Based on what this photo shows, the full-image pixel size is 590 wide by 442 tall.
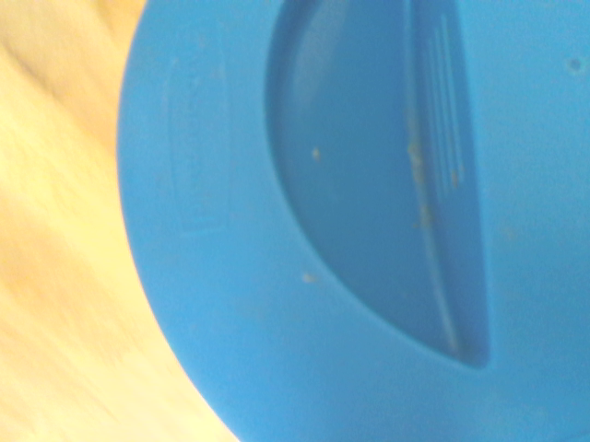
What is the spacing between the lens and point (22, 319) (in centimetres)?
36.3

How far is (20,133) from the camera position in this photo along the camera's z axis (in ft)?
1.075

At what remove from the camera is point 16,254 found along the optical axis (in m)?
0.349

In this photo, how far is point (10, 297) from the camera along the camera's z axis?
357 millimetres

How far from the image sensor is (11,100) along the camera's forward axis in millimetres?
322

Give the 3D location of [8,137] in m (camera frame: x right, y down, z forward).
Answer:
(-0.167, -0.045, 0.328)

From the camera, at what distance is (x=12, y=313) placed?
0.361 metres

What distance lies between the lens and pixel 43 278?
35.6 cm

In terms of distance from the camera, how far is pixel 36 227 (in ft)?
1.135

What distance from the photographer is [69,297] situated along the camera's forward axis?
362 millimetres
